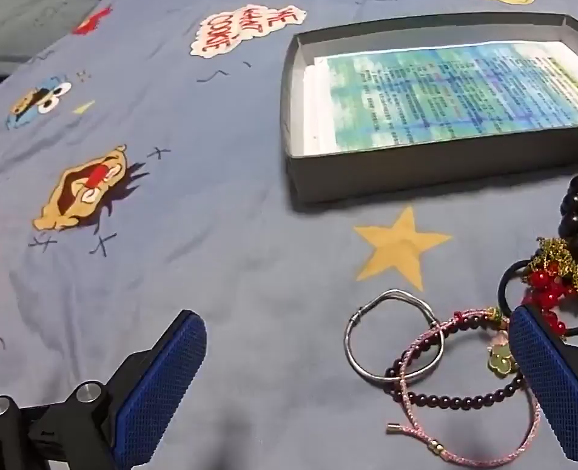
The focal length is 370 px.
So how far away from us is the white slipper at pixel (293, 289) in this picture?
No white slipper in this image
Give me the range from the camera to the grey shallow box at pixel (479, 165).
191mm
